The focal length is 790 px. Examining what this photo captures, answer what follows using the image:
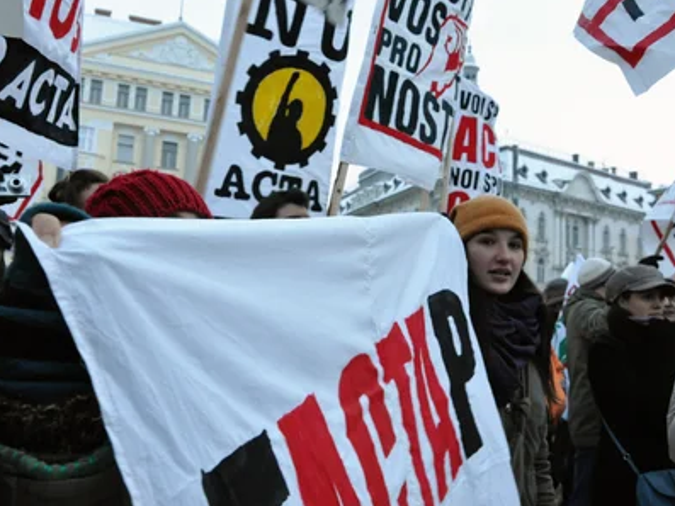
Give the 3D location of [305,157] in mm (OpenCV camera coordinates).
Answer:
(-193, -571, 4644)

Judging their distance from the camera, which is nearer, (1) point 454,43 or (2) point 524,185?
(1) point 454,43

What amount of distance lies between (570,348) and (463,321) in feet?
8.27

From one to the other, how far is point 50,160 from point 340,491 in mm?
2520

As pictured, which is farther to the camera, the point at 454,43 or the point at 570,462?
the point at 570,462

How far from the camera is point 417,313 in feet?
7.13

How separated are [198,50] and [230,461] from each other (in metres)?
46.3

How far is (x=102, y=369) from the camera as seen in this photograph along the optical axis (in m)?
1.16

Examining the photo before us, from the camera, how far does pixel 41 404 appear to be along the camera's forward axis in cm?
108

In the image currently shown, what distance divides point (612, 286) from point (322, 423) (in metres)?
3.25

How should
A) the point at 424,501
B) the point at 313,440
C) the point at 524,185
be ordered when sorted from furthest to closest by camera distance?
the point at 524,185, the point at 424,501, the point at 313,440

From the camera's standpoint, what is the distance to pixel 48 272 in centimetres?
112

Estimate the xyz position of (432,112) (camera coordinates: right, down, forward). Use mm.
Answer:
(592, -876, 4903)

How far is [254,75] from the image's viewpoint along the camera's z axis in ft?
14.8

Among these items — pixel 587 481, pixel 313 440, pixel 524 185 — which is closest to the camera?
pixel 313 440

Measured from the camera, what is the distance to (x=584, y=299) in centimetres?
488

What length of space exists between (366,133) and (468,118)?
3.32 meters

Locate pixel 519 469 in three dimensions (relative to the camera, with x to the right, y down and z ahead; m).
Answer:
(0.65, 0.77, 2.89)

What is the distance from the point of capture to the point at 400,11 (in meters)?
4.62

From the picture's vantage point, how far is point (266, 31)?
455cm

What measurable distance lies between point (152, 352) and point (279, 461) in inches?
14.8

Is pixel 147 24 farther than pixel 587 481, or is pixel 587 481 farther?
pixel 147 24

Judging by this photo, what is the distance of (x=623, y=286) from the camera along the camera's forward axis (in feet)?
14.4
